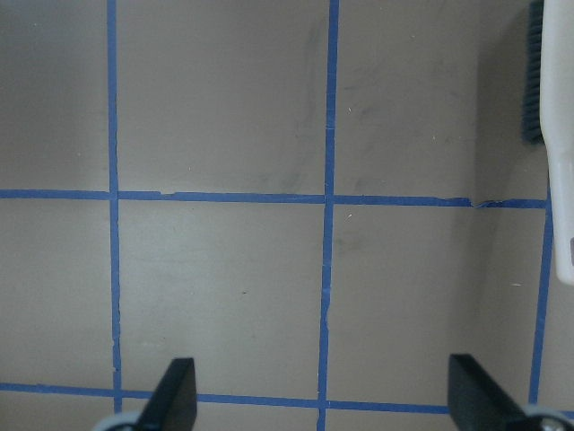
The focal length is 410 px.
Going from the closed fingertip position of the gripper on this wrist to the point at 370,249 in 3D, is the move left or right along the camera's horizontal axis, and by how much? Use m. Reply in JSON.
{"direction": "right", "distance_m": 0.077}

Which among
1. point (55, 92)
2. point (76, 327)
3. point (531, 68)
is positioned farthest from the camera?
point (76, 327)

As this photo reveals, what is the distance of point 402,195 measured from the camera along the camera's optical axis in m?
0.46

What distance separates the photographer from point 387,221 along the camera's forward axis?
1.506ft

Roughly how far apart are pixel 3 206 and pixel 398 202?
17.96 inches

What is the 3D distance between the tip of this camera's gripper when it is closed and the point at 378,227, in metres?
0.32

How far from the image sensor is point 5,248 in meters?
0.49

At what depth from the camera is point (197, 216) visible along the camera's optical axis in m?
0.47

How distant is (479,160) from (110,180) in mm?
409

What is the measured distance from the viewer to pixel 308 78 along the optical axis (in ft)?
1.47

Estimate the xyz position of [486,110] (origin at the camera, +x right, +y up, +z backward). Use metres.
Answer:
(0.206, 0.108, -0.440)

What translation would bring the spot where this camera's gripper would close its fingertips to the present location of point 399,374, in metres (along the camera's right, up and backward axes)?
(0.112, -0.126, -0.317)

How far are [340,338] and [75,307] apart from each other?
31.4 cm

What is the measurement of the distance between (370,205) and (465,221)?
4.10 inches

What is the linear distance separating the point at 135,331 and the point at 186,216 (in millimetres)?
152

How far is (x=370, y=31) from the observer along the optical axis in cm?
43.9

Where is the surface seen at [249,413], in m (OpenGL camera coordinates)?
(-0.051, -0.239, -0.493)

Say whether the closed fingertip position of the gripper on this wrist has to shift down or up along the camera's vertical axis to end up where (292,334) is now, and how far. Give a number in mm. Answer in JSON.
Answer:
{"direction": "down", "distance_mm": 80}

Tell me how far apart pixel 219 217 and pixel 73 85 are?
0.22 meters

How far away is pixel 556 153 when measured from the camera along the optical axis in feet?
1.28

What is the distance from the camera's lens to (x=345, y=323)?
474 millimetres

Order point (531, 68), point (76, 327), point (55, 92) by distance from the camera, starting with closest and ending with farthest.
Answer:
1. point (531, 68)
2. point (55, 92)
3. point (76, 327)

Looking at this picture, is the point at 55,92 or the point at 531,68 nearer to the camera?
the point at 531,68

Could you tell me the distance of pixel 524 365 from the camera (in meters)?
0.47

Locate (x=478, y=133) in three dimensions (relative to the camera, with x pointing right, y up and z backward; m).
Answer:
(0.199, 0.085, -0.443)

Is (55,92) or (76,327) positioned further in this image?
(76,327)
